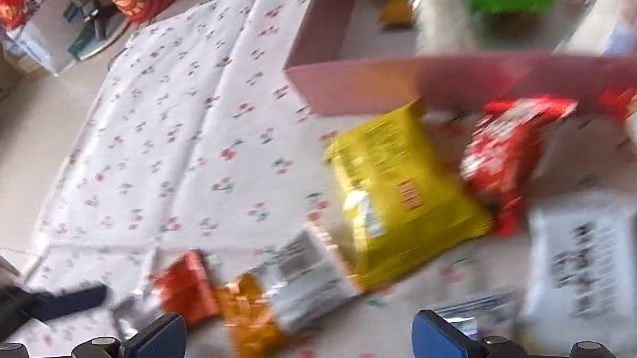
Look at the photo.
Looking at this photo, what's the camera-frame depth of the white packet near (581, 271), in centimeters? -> 15.1
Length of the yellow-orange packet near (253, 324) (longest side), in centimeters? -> 7.0
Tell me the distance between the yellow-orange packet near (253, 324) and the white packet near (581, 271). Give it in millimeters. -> 156
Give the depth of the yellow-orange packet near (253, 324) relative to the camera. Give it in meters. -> 0.210
